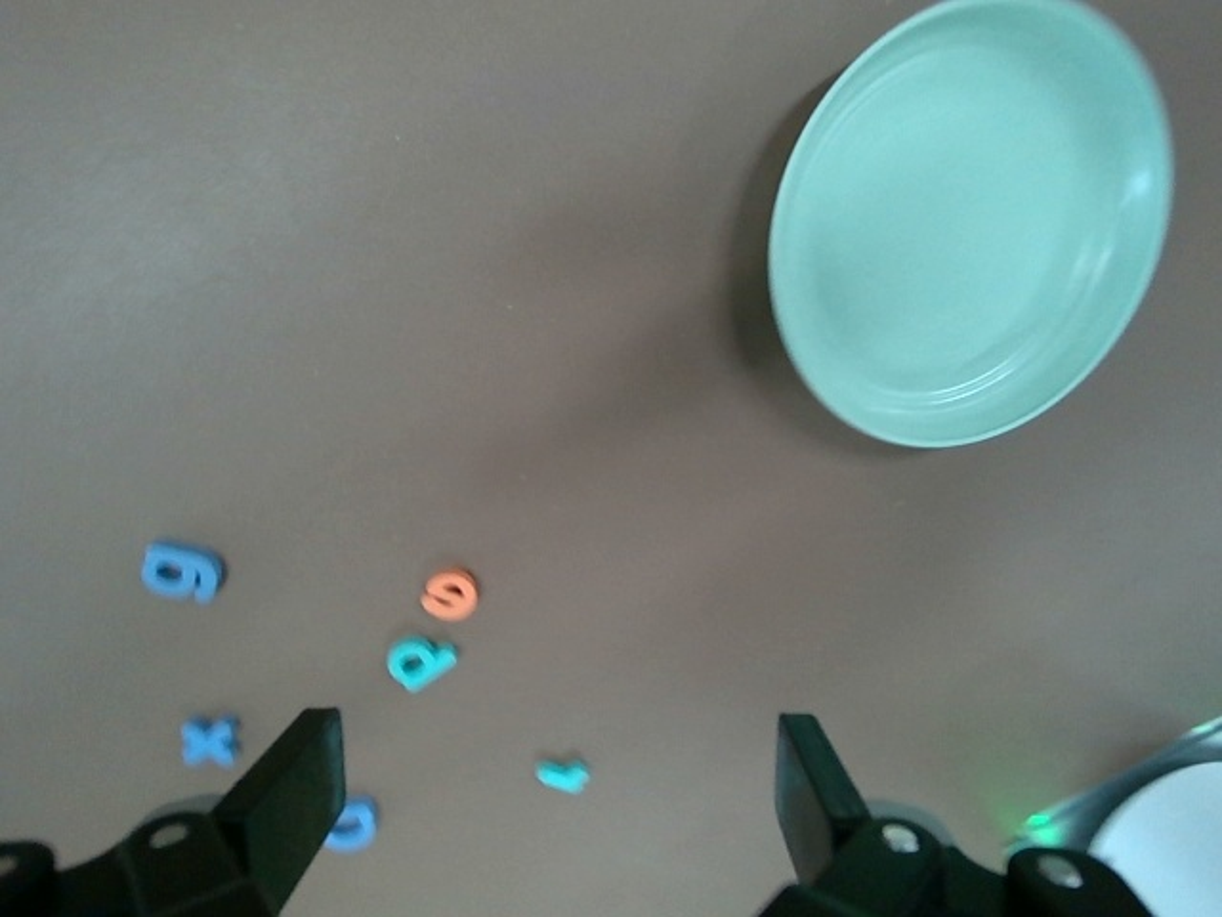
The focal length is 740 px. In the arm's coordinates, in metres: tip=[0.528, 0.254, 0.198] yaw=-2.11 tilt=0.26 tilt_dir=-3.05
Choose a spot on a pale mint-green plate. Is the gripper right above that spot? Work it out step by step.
Pale mint-green plate: at (974, 201)
Spot straight below the gripper: (522, 449)
Offset right in the image: about 0.221 m
Offset up in the image: about 0.114 m
Image right, in the arm's axes = (cos(yaw), sin(yaw)) = (cos(-2.11), sin(-2.11)) = (-0.513, -0.858)
Image up, in the arm's axes = (-sin(yaw), cos(yaw)) = (0.858, -0.513)
Move = offset right * image right + offset up * image up = 0.221 * (-0.513, -0.858) + 0.114 * (0.858, -0.513) = (-0.016, -0.248) m
New position = tip + move = (0.528, 0.254) + (-0.016, -0.248) = (0.512, 0.006) m
Length of the move = sqrt((-0.016)^2 + (-0.248)^2) = 0.249 m
Lined up (within 0.02 m)? 0.249 >= 0.02, so no
